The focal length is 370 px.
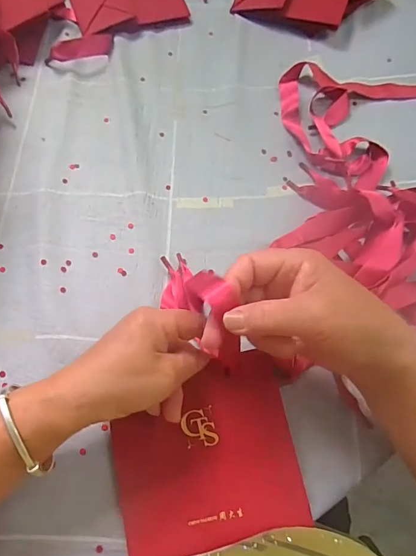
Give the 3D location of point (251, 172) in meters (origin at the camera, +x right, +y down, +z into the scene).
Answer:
(0.045, -0.111, 0.423)

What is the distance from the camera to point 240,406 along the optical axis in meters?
0.287

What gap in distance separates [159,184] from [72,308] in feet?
0.526

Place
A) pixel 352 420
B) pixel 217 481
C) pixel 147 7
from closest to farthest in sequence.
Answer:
pixel 217 481, pixel 352 420, pixel 147 7

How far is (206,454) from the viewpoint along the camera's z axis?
0.280 meters

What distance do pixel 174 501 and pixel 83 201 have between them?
292mm

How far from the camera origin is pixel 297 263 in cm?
25.2

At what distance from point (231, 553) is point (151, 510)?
0.218 feet

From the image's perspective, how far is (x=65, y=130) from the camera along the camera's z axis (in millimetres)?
418

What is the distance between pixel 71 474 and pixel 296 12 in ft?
1.950

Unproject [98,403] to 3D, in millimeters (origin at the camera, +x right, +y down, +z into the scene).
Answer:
(-68, 78, 217)

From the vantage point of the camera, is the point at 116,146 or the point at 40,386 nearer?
the point at 40,386

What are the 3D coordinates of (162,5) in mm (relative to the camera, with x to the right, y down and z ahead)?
(-62, -347, 521)

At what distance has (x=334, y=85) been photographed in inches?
19.16

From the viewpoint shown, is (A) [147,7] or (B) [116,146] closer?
(B) [116,146]

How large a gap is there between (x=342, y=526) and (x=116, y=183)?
54.1 centimetres

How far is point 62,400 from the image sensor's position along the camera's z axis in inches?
8.28

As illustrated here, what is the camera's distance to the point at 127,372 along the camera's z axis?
0.736ft

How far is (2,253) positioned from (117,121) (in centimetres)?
19.7

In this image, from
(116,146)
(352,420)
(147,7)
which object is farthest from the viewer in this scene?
(147,7)

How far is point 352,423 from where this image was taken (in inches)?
12.24

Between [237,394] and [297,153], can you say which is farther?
[297,153]

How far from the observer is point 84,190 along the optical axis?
0.388m
